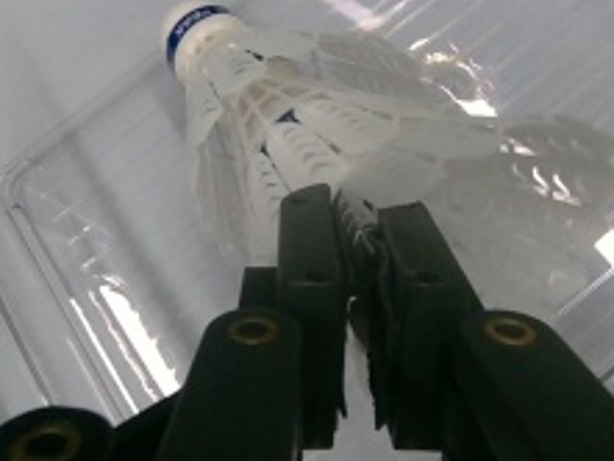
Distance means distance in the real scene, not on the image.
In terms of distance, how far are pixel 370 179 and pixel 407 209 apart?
0.042ft

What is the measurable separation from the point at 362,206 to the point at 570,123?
90 mm

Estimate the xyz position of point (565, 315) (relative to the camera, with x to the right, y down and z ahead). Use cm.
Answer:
(6.5, 2.1, 15.2)

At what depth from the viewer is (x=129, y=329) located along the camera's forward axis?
176 millimetres

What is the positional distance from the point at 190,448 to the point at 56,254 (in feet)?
0.497

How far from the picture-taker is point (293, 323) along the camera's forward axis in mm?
73

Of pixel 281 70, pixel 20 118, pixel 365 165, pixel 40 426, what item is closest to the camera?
pixel 40 426

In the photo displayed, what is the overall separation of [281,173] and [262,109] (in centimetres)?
1.7

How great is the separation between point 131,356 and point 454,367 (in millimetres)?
123

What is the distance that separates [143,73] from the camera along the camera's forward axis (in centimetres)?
20.4

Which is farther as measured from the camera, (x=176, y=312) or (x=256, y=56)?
(x=176, y=312)

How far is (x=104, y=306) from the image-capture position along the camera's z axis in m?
0.180

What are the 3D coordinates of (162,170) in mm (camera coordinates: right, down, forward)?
(-46, -19, 190)

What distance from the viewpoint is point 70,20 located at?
21.8cm

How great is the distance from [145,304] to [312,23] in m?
0.103

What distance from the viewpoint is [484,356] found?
67 millimetres

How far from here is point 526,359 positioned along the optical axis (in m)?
0.067

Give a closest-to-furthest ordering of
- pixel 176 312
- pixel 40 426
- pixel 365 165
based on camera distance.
pixel 40 426 → pixel 365 165 → pixel 176 312

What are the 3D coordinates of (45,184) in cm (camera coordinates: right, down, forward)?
(-8.6, -1.5, 19.8)

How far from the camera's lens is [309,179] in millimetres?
113

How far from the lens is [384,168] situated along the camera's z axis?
0.112 m

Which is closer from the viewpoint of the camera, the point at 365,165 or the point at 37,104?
the point at 365,165

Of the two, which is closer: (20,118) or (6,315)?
(6,315)
